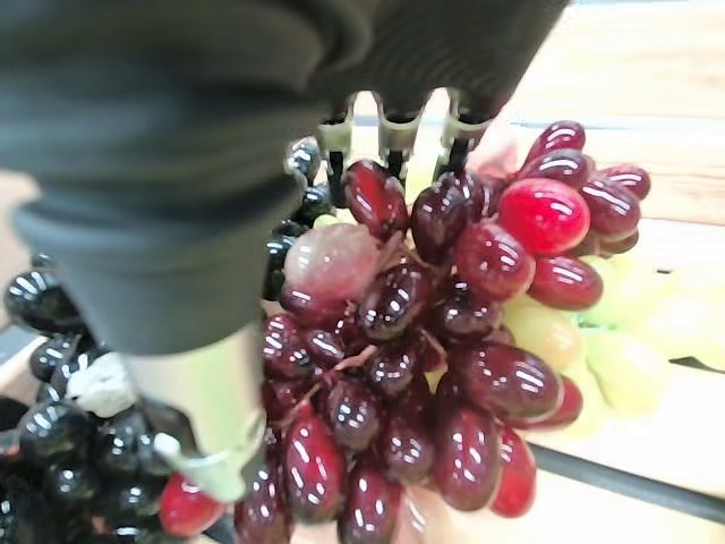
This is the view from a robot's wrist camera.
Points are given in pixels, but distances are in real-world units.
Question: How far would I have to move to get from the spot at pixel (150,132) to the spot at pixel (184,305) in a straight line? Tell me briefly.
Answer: Estimated: 28 mm.

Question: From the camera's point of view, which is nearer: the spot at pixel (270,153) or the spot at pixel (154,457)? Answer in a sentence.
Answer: I'd say the spot at pixel (270,153).

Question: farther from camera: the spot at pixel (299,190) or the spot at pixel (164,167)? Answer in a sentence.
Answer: The spot at pixel (299,190) sits farther back.

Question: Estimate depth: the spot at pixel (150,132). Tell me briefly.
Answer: 45 mm or so.

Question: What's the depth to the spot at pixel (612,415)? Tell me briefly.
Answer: Close to 165 mm.

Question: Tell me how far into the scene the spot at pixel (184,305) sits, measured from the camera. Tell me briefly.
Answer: Close to 61 mm.

